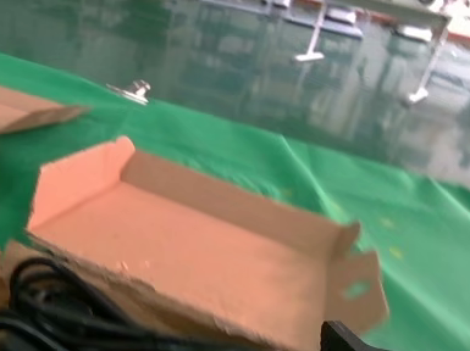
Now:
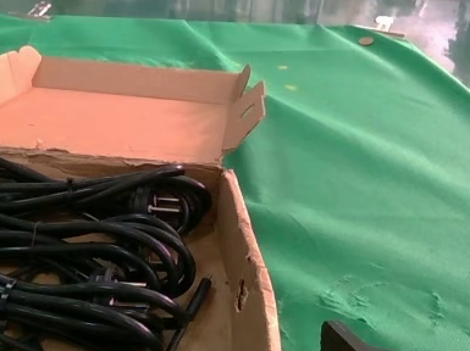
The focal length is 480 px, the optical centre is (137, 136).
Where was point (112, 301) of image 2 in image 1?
out of view
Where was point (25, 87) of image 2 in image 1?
[112, 180]
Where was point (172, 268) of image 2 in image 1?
out of view
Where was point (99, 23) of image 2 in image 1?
[195, 120]
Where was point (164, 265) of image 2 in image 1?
out of view
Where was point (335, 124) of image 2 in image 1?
[447, 319]
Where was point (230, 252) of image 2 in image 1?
out of view
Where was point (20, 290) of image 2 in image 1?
out of view
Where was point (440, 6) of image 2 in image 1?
out of view
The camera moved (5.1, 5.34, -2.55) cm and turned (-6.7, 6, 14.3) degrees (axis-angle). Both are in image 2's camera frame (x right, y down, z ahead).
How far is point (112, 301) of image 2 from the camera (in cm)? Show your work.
Match in image 1: out of view, so can't triangulate
Estimated depth ≈ 25.4 cm
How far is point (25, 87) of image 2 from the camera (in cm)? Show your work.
Match in image 1: (112, 180)
Lens distortion: small
Corrected for the turn = (112, 180) rotated by (6.7, -6, -14.3) degrees = (67, 136)
Parallax in y = 136 - 87 = 49 px
Pixels from centre = 136 - 136 = 0 px
Depth = (focal length · move down - pixels from centre · move ahead) / parallax = (480 · 5.34 - 0 · (-2.55)) / 49 = (2563.2 - 0) / 49 = 2563.2 / 49 = 52.3 cm
